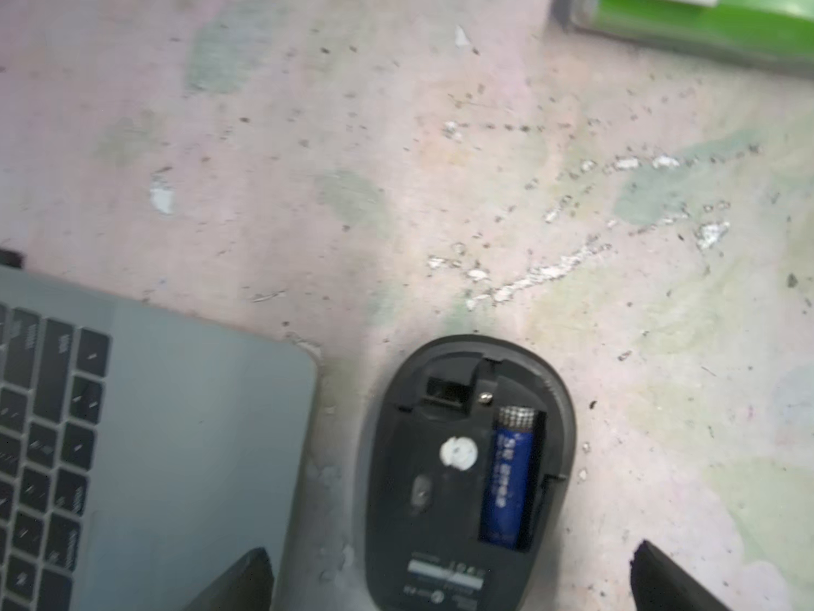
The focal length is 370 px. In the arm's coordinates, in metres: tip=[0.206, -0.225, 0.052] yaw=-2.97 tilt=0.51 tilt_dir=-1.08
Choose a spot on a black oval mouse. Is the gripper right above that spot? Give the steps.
Black oval mouse: pixel (476, 422)
Going straight down, the gripper lands at: (461, 523)
Gap right in the picture ≈ 0.005 m
Gap up in the picture ≈ 0.030 m
Picture right, in the arm's axes = (cos(yaw), sin(yaw)) = (cos(-2.97), sin(-2.97)) = (-0.985, -0.171)
Picture up, in the arm's axes = (-sin(yaw), cos(yaw)) = (0.171, -0.985)
Move = gap right × picture right + gap up × picture up = 0.005 × (-0.985, -0.171) + 0.030 × (0.171, -0.985) = (0.000, -0.030) m
Goal = tip + move = (0.206, -0.225) + (0.000, -0.030) = (0.206, -0.255) m
Length of the move = √(0.000² + (-0.030)²) = 0.030 m
Lined up (within 0.02 m)? 0.030 ≥ 0.02, so no
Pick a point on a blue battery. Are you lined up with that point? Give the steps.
Blue battery: pixel (516, 419)
Going straight down, the gripper lands at: (461, 523)
Gap right in the picture ≈ 0.016 m
Gap up in the picture ≈ 0.030 m
Picture right, in the arm's axes = (cos(yaw), sin(yaw)) = (cos(-2.97), sin(-2.97)) = (-0.985, -0.171)
Picture up, in the arm's axes = (-sin(yaw), cos(yaw)) = (0.171, -0.985)
Move = gap right × picture right + gap up × picture up = 0.016 × (-0.985, -0.171) + 0.030 × (0.171, -0.985) = (-0.011, -0.032) m
Goal = tip + move = (0.206, -0.225) + (-0.011, -0.032) = (0.195, -0.257) m
Length of the move = √((-0.011)² + (-0.032)²) = 0.034 m
Lined up (within 0.02 m)? 0.034 ≥ 0.02, so no
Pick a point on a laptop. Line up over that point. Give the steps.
Laptop: pixel (123, 417)
Going straight down, the gripper lands at: (461, 523)
Gap right in the picture ≈ -0.145 m
Gap up in the picture ≈ 0.024 m
Picture right, in the arm's axes = (cos(yaw), sin(yaw)) = (cos(-2.97), sin(-2.97)) = (-0.985, -0.171)
Picture up, in the arm's axes = (-sin(yaw), cos(yaw)) = (0.171, -0.985)
Move = gap right × picture right + gap up × picture up = -0.145 × (-0.985, -0.171) + 0.024 × (0.171, -0.985) = (0.147, 0.001) m
Goal = tip + move = (0.206, -0.225) + (0.147, 0.001) = (0.353, -0.224) m
Length of the move = √(0.147² + 0.001²) = 0.147 m
Lined up already (within 0.02 m)? 0.147 ≥ 0.02, so no
